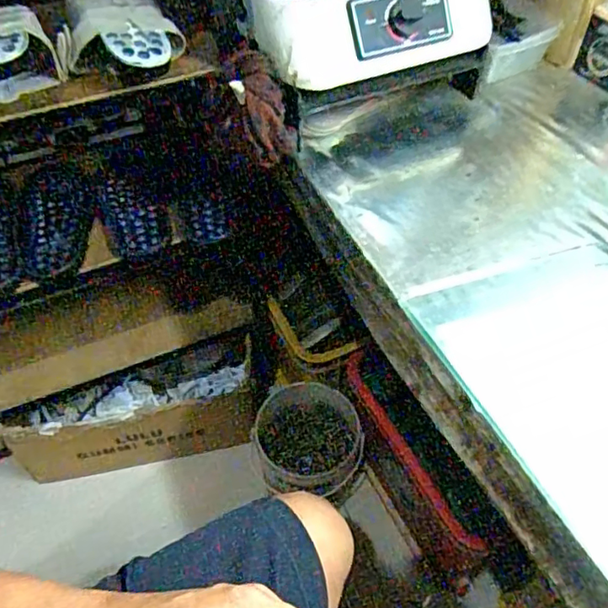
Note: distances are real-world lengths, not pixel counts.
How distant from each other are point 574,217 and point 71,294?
2.245 ft

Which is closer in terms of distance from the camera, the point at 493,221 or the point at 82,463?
the point at 493,221

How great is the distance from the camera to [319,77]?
62.1 cm

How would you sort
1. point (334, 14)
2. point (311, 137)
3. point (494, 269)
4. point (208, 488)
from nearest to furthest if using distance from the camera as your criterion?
1. point (494, 269)
2. point (334, 14)
3. point (311, 137)
4. point (208, 488)

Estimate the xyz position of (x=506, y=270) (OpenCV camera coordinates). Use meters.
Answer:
(0.194, -0.031, 0.535)

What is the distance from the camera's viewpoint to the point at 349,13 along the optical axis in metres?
0.60

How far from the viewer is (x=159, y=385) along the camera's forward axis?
113.5 cm

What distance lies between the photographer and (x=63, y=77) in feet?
2.14

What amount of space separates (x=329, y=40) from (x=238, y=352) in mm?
607

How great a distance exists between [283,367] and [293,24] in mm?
556

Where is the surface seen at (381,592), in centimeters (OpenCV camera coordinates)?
(13.0, 48.8, 92.5)

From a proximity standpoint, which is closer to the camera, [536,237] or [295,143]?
[536,237]

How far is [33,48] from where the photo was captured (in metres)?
0.62

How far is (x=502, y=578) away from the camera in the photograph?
0.88 metres

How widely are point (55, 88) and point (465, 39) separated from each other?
1.560 ft

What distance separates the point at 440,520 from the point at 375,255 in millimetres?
552

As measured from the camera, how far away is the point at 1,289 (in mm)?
787

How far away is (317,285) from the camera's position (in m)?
0.94

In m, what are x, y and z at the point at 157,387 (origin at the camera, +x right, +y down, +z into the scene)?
(-0.299, 0.172, 1.137)

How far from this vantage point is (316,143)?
682mm

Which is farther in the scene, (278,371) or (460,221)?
(278,371)

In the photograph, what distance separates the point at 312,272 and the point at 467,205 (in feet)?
1.19

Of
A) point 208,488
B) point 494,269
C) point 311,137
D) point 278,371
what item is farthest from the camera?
point 208,488
